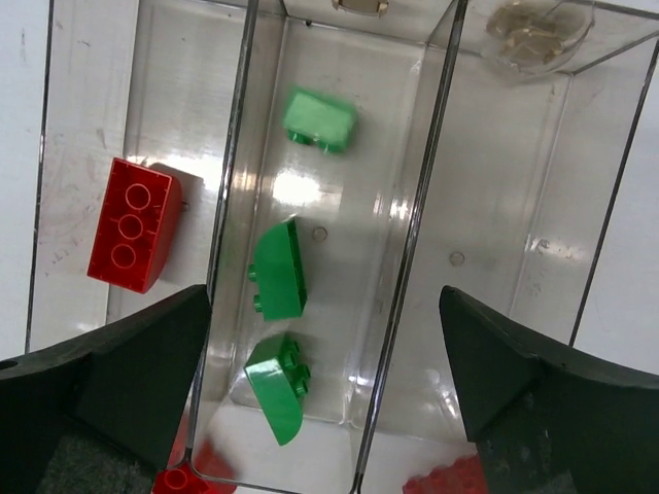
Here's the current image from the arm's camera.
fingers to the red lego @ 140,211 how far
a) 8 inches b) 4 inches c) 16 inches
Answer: b
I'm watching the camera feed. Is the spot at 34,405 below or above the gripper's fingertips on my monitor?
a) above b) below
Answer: b
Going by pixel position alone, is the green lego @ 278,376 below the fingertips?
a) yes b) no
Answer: a
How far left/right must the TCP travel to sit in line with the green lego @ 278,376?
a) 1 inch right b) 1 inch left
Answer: b
